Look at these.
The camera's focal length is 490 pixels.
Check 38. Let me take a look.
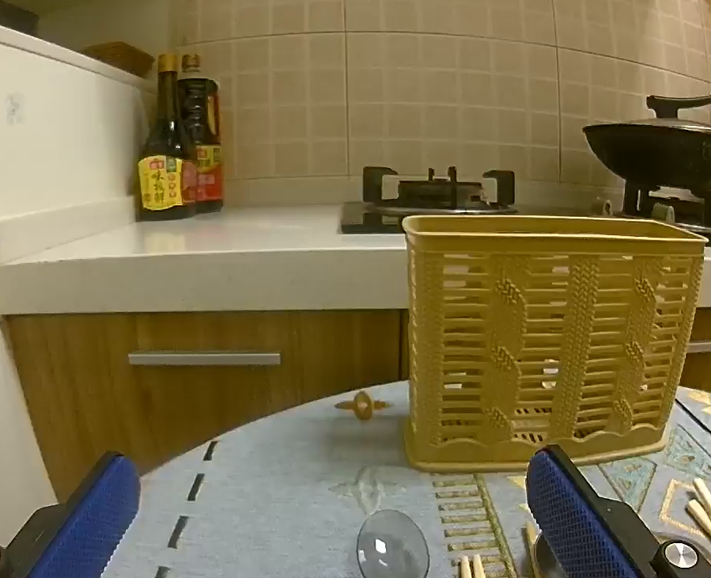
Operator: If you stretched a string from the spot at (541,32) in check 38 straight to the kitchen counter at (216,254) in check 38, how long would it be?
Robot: 34.7 inches
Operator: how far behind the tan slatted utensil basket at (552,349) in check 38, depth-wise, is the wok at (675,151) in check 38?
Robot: 13.5 inches
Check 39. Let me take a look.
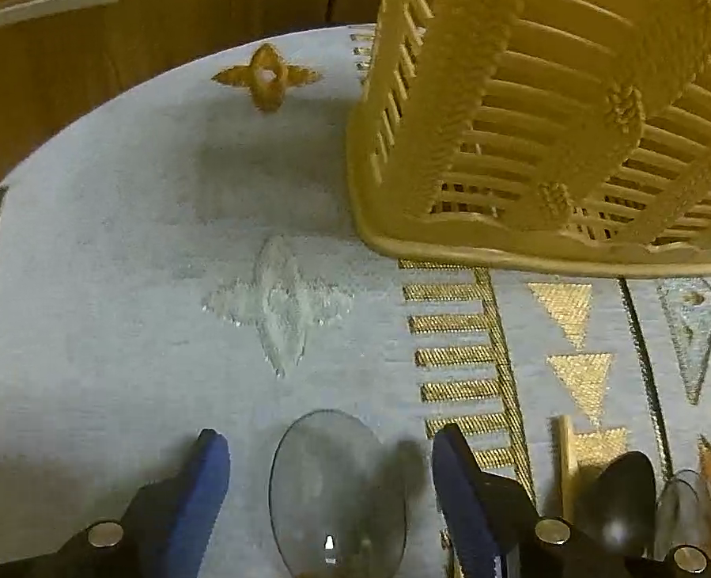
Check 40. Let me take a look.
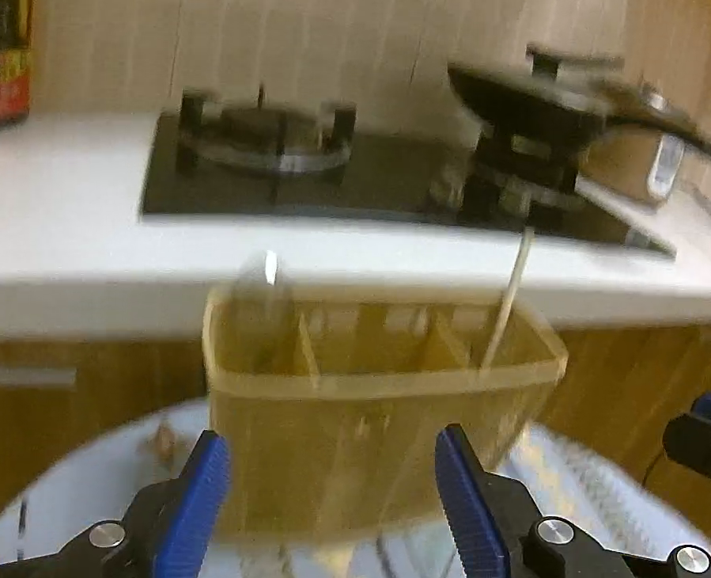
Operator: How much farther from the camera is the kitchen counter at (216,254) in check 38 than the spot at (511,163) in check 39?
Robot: 10.4 inches
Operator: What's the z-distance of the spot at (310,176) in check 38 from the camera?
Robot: 37.2 inches
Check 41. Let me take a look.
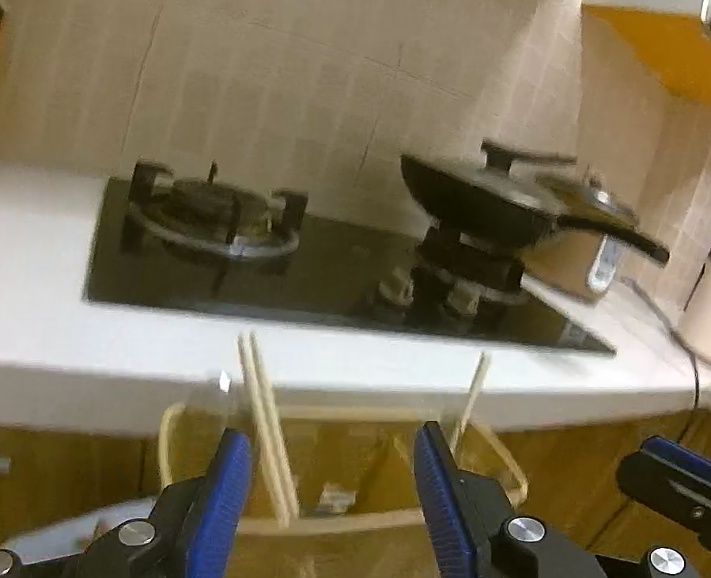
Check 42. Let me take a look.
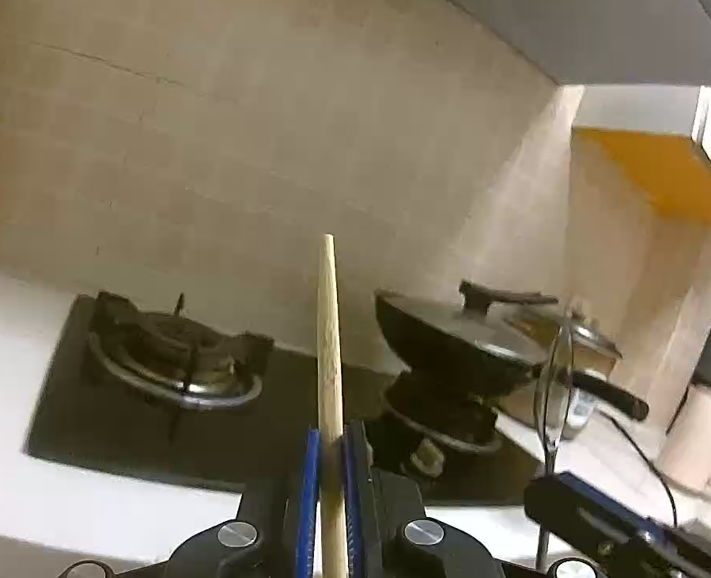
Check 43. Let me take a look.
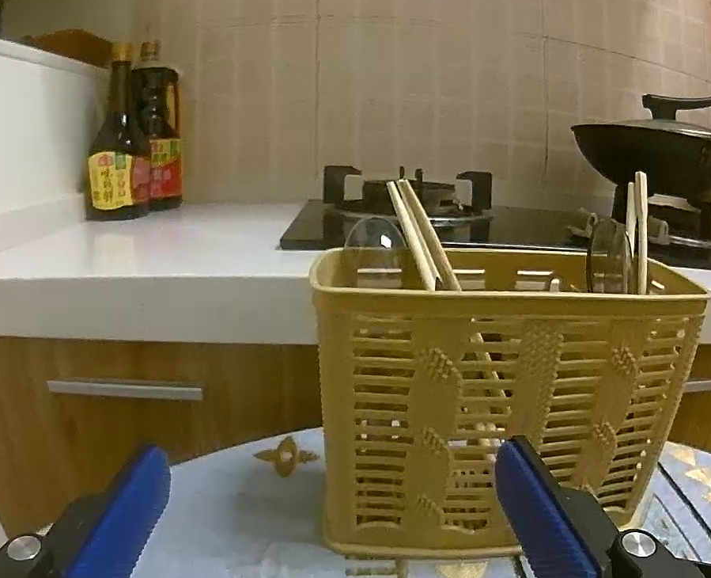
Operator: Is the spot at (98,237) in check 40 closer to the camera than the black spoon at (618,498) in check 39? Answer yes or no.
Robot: no
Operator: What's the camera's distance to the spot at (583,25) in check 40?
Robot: 36.1 inches
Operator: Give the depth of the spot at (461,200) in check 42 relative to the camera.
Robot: 39.0 inches
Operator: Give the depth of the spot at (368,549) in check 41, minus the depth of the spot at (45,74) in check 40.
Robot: -17.7 inches
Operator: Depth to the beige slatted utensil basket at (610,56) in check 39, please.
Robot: 3.2 inches
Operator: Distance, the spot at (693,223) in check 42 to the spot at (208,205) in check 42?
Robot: 53.1 inches
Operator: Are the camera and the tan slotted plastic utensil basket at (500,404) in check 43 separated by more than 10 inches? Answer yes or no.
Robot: no
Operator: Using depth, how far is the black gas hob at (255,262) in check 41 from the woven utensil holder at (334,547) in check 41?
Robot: 14.6 inches
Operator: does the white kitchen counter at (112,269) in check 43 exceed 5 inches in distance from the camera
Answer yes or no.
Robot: yes
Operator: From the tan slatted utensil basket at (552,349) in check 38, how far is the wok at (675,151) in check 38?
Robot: 22.1 inches
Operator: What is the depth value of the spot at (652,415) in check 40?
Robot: 29.1 inches
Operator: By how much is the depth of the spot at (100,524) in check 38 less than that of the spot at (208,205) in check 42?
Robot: 27.6 inches
